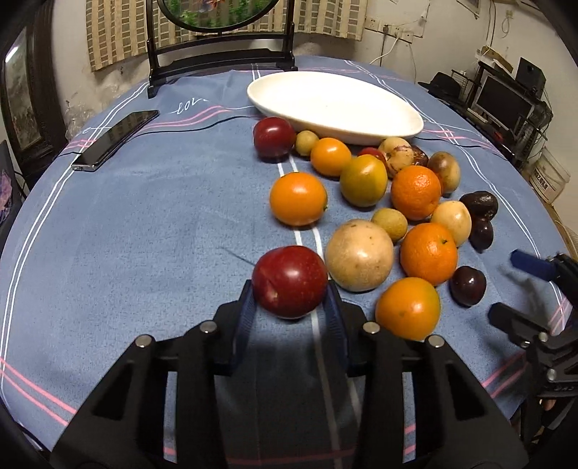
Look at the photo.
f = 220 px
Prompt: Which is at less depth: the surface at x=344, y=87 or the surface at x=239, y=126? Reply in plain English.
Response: The surface at x=239, y=126, I think.

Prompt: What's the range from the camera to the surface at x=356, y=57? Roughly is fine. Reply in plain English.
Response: Roughly 93 centimeters from the viewpoint.

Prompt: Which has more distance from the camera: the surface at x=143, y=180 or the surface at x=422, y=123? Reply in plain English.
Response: The surface at x=422, y=123 is the more distant one.

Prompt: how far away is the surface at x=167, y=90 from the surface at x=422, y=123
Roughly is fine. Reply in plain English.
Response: Straight line: 49 centimeters.

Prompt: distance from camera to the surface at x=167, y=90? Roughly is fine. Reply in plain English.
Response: Its depth is about 37 centimeters.

